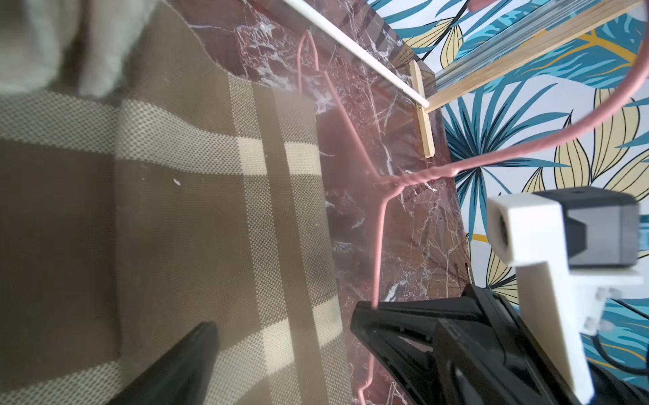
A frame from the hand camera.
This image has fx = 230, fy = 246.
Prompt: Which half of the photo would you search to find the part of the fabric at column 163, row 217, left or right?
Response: left

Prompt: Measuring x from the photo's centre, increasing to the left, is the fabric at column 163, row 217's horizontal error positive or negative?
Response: positive

